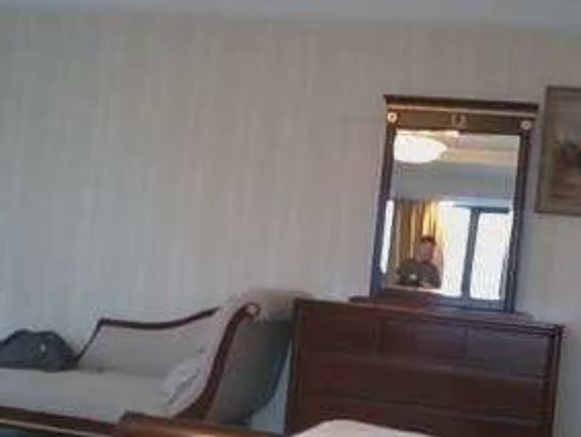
### Quick one: depth of pixel (253, 33)? (Unit: m) No need to be exact. Format: JSON
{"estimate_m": 4.1}

### Can you tell if pixel (409, 294) is more than 9 m away from the camera? Format: JSON
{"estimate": false}

### Compare the depth of pixel (569, 323) and pixel (130, 288). Which is farther? Format: JSON
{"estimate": "pixel (130, 288)"}

